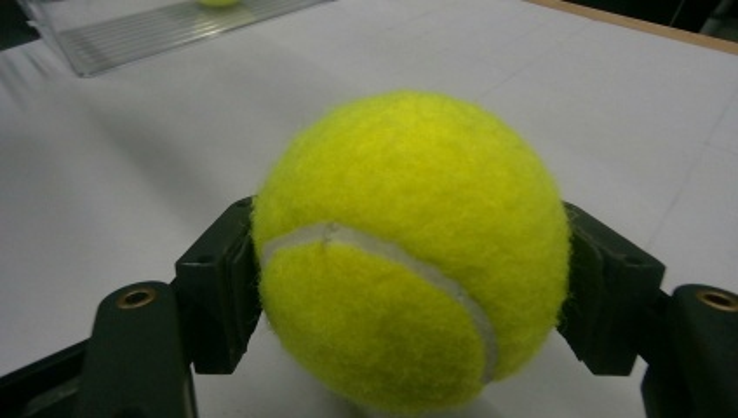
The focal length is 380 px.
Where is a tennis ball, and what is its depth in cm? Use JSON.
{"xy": [411, 230], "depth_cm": 4.9}
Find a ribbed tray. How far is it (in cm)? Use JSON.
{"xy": [101, 46], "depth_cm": 29.2}
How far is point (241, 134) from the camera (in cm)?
21.5
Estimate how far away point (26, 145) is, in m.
0.205
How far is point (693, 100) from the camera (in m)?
0.249
